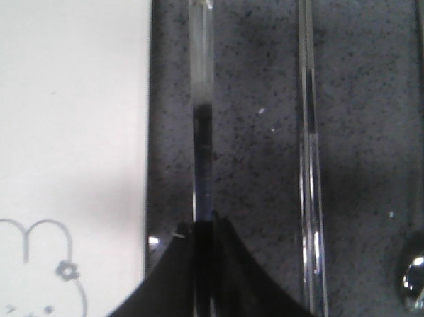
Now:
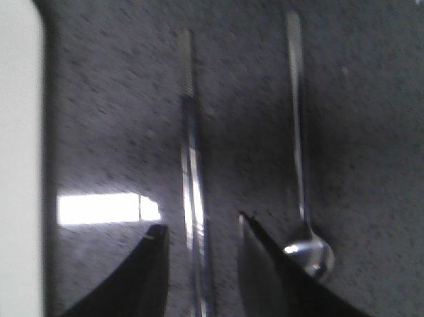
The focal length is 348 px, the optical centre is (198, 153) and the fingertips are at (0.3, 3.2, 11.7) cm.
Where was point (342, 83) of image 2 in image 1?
out of view
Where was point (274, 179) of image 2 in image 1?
[398, 176]
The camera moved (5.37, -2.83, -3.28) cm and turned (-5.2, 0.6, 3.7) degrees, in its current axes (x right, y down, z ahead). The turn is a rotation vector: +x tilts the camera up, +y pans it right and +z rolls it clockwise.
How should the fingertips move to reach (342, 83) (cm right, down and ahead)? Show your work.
Same point in image 1: out of view, so can't triangulate
Depth ~ 21.3 cm
Right of the camera = (x - centre x) * depth / focal length = (342 - 198) * 21.3 / 348 = 8.8 cm
Down from the camera = (y - centre y) * depth / focal length = (83 - 153) * 21.3 / 348 = -4.3 cm
From the fingertips = (right, down, depth) - fingertips = (8.8, -4.3, 21.3) - (0.3, 3.2, 11.7) = (8.5, -7.5, 9.6) cm
Between the fingers? no
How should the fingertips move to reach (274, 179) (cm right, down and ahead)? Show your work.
Same point in image 1: (398, 176)
Lens distortion: small
Corrected for the turn = (398, 176) rotated by (5.2, -0.6, -3.7) degrees = (393, 132)
Disparity in x = 393 - 274 = 119 px
Pixels from centre = 393 - 198 = 195 px
Depth = (focal length * move right - pixels from centre * move ahead) / disparity = (348 * 5.37 - 195 * (-3.28)) / 119 = (1868.76 - (-639.6)) / 119 = 2508.36 / 119 = 21.1 cm
Right of the camera = (x - centre x) * depth / focal length = (274 - 198) * 21.1 / 348 = 4.6 cm
Down from the camera = (y - centre y) * depth / focal length = (179 - 153) * 21.1 / 348 = 1.6 cm
From the fingertips = (right, down, depth) - fingertips = (4.6, 1.6, 21.1) - (0.3, 3.2, 11.7) = (4.3, -1.6, 9.4) cm
Between the fingers? no
